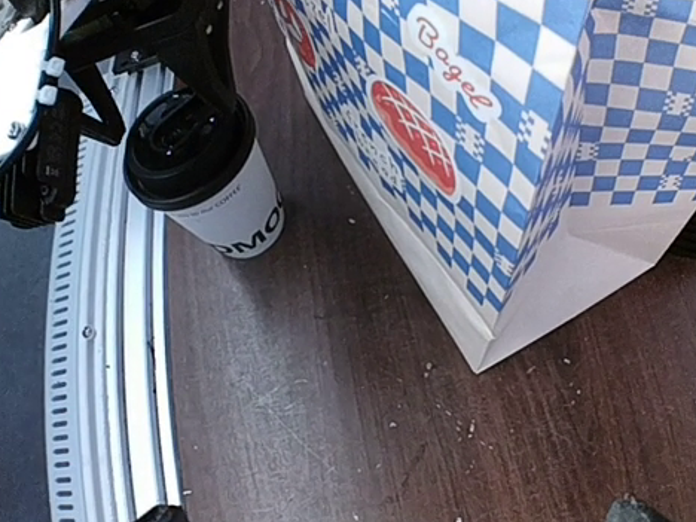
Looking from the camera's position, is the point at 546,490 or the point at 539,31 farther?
the point at 546,490

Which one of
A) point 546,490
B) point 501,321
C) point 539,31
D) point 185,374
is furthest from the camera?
point 185,374

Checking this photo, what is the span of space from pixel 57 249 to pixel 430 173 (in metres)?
0.390

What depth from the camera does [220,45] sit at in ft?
0.789

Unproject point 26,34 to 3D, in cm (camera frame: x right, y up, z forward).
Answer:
(-13.5, 9.3, 16.6)

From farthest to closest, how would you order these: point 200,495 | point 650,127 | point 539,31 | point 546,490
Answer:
point 200,495, point 546,490, point 650,127, point 539,31

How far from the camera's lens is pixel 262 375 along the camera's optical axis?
0.339m

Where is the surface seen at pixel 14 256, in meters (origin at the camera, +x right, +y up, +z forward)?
(-0.337, 0.006, 0.434)

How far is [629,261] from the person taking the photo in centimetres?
28.7

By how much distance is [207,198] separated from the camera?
28.8 centimetres

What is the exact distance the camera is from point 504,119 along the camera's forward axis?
119 mm

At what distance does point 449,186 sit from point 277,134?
0.279 metres

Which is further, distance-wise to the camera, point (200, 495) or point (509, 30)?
point (200, 495)

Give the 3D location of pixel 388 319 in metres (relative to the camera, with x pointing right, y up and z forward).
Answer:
(0.027, -0.039, 0.336)

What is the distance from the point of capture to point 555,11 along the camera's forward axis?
0.271ft

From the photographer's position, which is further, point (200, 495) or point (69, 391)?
point (69, 391)

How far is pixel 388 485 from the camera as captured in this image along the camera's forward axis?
11.53 inches

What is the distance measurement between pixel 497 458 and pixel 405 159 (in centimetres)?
19.5

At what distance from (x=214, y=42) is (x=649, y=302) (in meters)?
0.314

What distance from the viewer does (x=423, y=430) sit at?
302 mm

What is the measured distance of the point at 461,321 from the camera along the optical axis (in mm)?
273

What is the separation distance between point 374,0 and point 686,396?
0.302 metres

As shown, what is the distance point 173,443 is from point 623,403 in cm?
30.8
